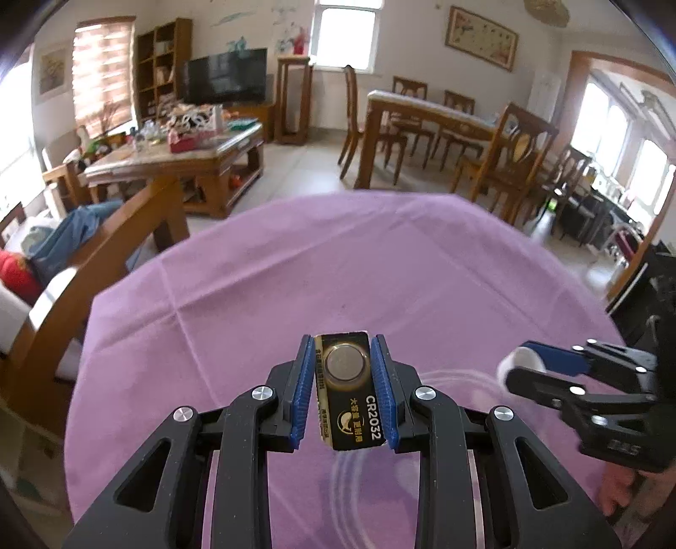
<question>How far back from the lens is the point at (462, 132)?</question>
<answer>144.9 cm</answer>
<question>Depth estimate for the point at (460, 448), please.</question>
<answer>5.4 cm</answer>
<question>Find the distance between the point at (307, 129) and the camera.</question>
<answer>270.4 cm</answer>
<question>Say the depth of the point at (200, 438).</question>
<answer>6.3 cm</answer>
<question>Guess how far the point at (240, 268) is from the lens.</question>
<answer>21.4 cm</answer>
